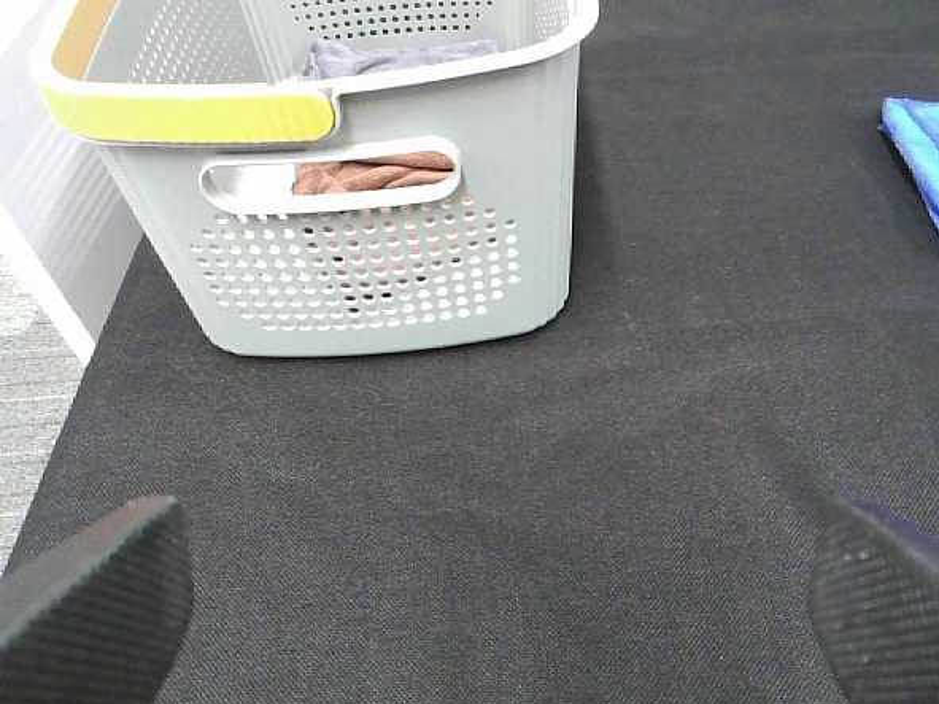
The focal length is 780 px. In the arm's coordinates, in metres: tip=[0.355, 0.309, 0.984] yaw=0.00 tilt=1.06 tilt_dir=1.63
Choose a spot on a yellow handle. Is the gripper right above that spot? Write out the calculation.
Yellow handle: pixel (189, 110)
Spot straight below the gripper: below the picture
Gap right in the picture ≈ -0.127 m
Gap up in the picture ≈ 0.215 m
Picture right, in the arm's axes = (cos(yaw), sin(yaw)) = (cos(0.00), sin(0.00)) = (1.000, 0.000)
Picture up, in the arm's axes = (-sin(yaw), cos(yaw)) = (0.000, 1.000)
Move = gap right × picture right + gap up × picture up = -0.127 × (1.000, 0.000) + 0.215 × (0.000, 1.000) = (-0.127, 0.215) m
New position = tip + move = (0.355, 0.309) + (-0.127, 0.215) = (0.228, 0.524) m
Distance to move = √((-0.127)² + 0.215²) = 0.250 m
Lined up (within 0.02 m)? 0.250 ≥ 0.02, so no
